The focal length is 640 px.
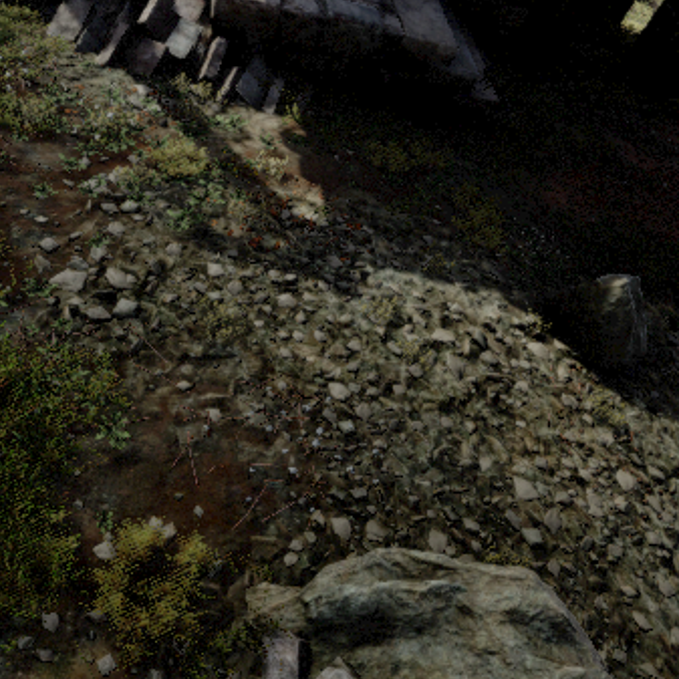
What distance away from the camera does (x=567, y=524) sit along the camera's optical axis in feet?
18.5

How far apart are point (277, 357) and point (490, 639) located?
9.71 ft

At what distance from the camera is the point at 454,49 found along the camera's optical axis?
9538 mm

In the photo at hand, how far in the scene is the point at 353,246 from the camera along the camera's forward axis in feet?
23.9

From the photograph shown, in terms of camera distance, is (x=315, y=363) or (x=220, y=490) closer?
(x=220, y=490)

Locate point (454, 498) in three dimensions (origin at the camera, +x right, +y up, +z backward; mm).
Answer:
(942, -1346, -5381)

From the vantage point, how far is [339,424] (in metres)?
5.47

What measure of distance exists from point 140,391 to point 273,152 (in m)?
4.14

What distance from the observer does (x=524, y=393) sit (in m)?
6.59

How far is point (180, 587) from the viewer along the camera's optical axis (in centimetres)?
400

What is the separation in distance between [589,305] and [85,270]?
5.15 metres

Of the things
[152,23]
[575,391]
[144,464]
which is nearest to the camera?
[144,464]

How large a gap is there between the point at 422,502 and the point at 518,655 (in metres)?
1.62

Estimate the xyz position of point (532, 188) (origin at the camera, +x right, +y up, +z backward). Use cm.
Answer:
(277, 216, -975)

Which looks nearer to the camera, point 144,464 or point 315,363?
point 144,464

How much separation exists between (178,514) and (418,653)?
1859mm

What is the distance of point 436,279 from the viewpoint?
743cm

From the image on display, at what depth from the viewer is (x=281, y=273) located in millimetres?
6591

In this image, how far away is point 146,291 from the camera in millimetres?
5805

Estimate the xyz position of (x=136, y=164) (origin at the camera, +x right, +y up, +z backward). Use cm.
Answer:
(-225, 189, -706)

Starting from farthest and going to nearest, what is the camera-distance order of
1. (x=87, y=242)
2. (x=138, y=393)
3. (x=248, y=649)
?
1. (x=87, y=242)
2. (x=138, y=393)
3. (x=248, y=649)

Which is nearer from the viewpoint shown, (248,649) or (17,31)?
(248,649)

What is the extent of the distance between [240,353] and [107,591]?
2.38 metres
